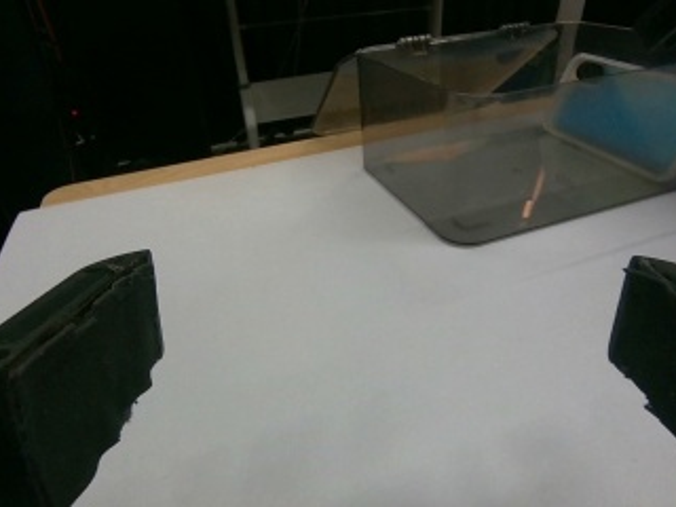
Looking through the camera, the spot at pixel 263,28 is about 170.9 centimeters away.
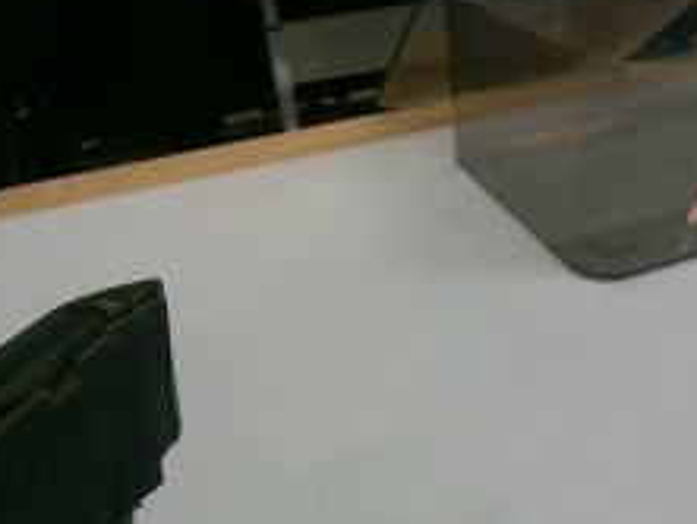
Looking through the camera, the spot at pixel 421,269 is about 32.3 centimeters away.
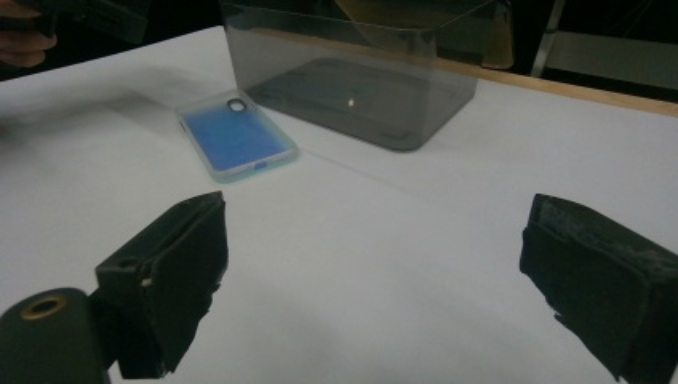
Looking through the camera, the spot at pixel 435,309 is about 18.1 centimeters away.
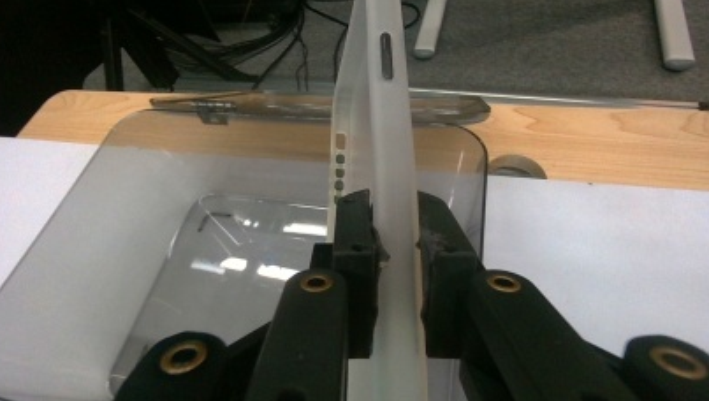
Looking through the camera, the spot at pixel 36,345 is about 20.4 centimeters away.
